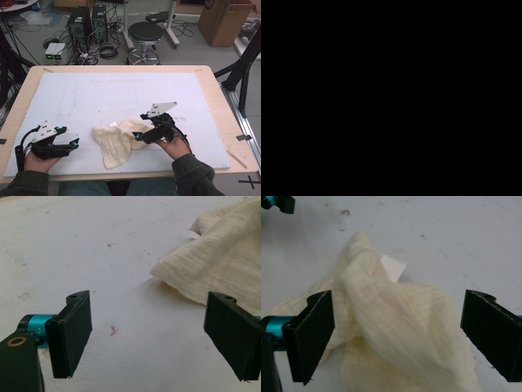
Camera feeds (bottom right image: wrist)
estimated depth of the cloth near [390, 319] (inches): 5
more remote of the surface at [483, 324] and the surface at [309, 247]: surface at [309, 247]
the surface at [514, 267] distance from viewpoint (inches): 10
